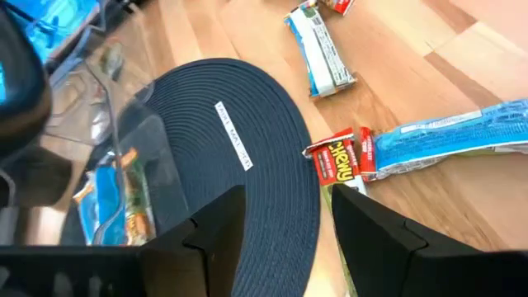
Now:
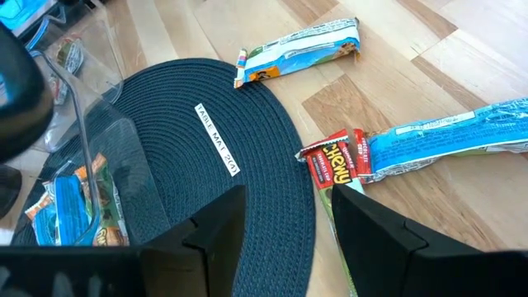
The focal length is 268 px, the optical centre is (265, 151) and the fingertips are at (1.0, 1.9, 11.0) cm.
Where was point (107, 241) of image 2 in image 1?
[136, 225]
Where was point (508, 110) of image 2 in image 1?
[518, 110]
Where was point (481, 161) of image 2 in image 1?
[489, 161]
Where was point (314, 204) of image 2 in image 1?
[319, 199]
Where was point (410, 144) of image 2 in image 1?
[413, 143]
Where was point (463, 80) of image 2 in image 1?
[478, 76]
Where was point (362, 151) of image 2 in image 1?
[366, 149]
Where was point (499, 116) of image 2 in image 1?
[507, 116]
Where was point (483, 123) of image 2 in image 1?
[490, 122]
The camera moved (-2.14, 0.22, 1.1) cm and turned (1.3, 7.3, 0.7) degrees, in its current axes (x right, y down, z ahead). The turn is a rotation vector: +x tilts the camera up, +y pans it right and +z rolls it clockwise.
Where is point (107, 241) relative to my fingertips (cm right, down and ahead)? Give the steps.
In image 1: (136, 225)
Lens distortion: small
Corrected for the turn = (136, 225) rotated by (-1.3, -7.3, -0.7) degrees = (91, 239)
Parallax in x = 91 - 107 = -16 px
Pixels from centre = 91 - 265 = -174 px
Depth = (focal length * move right - pixels from centre * move ahead) / parallax = (268 * (-2.14) - (-174) * 1.1) / (-16) = (-573.52 - (-191.4)) / (-16) = -382.12 / (-16) = 23.9 cm
Right of the camera ~ -14.3 cm
Down from the camera ~ 8.1 cm
From the fingertips = (right, down, depth) - fingertips = (-14.3, 8.1, 23.9) - (1.0, 1.9, 11.0) = (-15.3, 6.2, 12.9) cm
Between the fingers? no
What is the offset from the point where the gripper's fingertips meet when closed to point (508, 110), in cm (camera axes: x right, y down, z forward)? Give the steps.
In image 1: (518, 110)
Lens distortion: small
Corrected for the turn = (518, 110) rotated by (-1.3, -7.3, -0.7) degrees = (459, 117)
Parallax in x = 459 - 508 = -49 px
Pixels from centre = 459 - 265 = 194 px
Depth = (focal length * move right - pixels from centre * move ahead) / parallax = (268 * (-2.14) - 194 * 1.1) / (-49) = (-573.52 - 213.4) / (-49) = -786.92 / (-49) = 16.1 cm
Right of the camera ~ 14.8 cm
Down from the camera ~ -2.4 cm
From the fingertips = (right, down, depth) - fingertips = (14.8, -2.4, 16.1) - (1.0, 1.9, 11.0) = (13.8, -4.3, 5.1) cm
Between the fingers? no
